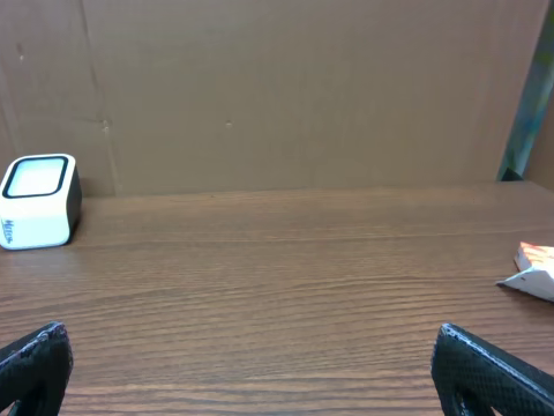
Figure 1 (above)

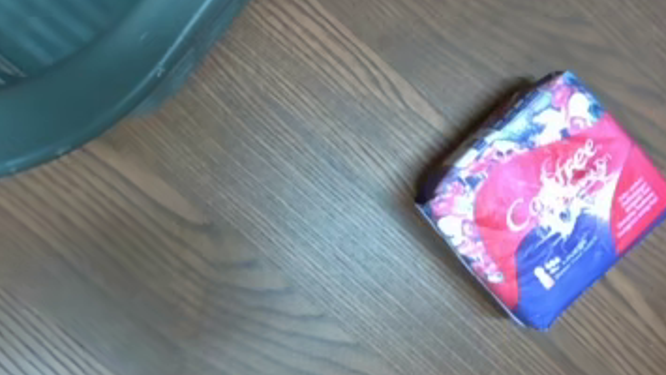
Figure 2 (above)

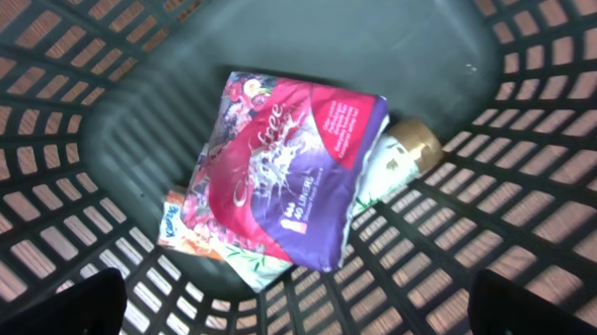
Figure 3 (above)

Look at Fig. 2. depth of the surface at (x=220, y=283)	41 cm
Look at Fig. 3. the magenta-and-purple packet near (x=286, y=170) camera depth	23 cm
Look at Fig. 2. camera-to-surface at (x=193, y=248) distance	41 cm
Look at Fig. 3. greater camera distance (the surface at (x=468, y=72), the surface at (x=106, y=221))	The surface at (x=468, y=72)
